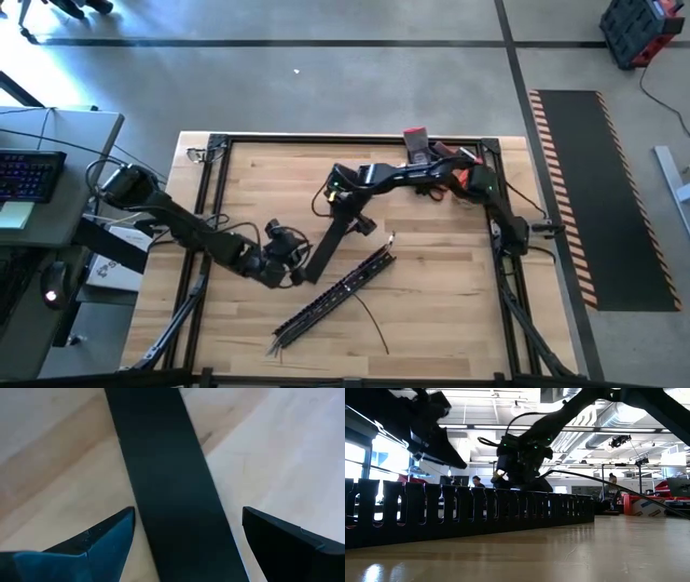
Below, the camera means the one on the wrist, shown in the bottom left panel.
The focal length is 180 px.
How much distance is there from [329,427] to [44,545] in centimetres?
23.7

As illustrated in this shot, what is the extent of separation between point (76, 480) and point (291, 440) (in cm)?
16.9

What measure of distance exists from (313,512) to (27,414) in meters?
0.223

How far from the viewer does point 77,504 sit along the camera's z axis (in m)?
0.115

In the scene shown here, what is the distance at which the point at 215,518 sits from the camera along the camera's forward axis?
0.393 feet

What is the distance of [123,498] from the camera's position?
0.119 m

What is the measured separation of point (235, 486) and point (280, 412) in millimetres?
81

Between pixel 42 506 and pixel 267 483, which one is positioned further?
pixel 267 483

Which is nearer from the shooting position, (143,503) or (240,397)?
(143,503)

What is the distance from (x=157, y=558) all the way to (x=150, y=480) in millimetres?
50

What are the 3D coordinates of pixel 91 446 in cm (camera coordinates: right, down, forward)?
(-5.7, -2.7, 12.4)

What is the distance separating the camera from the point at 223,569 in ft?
0.370

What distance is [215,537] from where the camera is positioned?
0.117m

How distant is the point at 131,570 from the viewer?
0.110 m

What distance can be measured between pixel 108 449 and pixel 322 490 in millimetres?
168

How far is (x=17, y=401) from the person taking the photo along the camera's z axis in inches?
4.94

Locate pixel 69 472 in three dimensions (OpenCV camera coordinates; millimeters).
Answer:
(-70, -8, 119)

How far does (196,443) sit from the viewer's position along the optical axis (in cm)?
13.0

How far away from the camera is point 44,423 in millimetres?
124

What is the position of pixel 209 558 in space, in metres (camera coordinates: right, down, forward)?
(0.024, 0.048, 0.113)

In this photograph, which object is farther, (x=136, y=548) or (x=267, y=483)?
(x=267, y=483)
